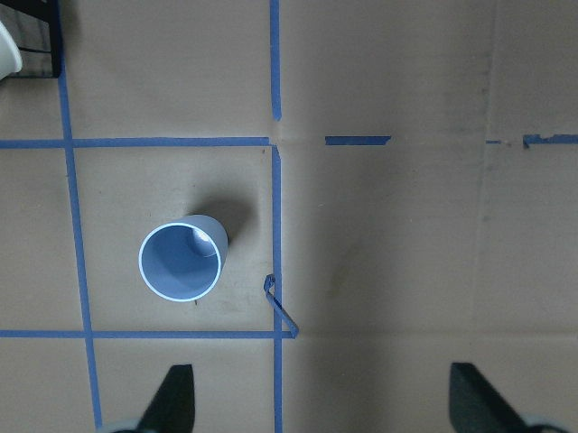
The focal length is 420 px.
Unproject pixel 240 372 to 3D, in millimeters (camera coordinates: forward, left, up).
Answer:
(532, 67, -199)

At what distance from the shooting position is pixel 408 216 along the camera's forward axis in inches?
19.21

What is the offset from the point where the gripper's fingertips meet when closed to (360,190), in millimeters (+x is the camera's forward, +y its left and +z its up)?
(323, -67, 88)

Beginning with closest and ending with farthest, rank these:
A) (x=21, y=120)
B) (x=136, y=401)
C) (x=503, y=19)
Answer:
(x=503, y=19) < (x=21, y=120) < (x=136, y=401)

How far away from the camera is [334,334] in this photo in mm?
519

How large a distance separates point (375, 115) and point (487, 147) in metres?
0.132

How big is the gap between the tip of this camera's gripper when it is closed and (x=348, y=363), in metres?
0.392

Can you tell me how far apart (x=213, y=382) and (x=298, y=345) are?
0.120 meters

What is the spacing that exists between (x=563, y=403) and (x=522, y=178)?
30.3 centimetres

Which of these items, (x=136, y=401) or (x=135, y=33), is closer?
(x=135, y=33)

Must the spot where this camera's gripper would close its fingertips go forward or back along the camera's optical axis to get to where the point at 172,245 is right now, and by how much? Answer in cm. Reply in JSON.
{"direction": "forward", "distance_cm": 30.8}

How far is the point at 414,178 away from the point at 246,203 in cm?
19.6

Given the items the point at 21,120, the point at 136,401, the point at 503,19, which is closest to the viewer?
the point at 503,19

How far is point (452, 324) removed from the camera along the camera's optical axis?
514 mm

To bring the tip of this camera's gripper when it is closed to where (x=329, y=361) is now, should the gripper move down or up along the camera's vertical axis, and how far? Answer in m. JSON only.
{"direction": "down", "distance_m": 0.125}

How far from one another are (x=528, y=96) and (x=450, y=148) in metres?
0.100

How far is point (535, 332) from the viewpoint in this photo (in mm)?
514

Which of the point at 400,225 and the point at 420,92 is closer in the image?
the point at 420,92

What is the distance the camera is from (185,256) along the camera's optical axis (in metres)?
0.484

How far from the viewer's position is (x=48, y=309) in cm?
52.0

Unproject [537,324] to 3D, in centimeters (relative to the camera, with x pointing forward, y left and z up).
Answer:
(51.2, -30.1, -13.3)

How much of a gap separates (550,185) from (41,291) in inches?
24.45

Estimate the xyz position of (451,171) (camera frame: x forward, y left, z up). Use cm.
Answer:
(47.7, -18.0, 5.0)

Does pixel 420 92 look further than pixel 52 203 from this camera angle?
No

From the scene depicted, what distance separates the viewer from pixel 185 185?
486 millimetres

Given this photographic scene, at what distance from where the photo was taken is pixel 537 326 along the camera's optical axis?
512 mm

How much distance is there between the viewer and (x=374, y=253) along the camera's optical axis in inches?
19.60
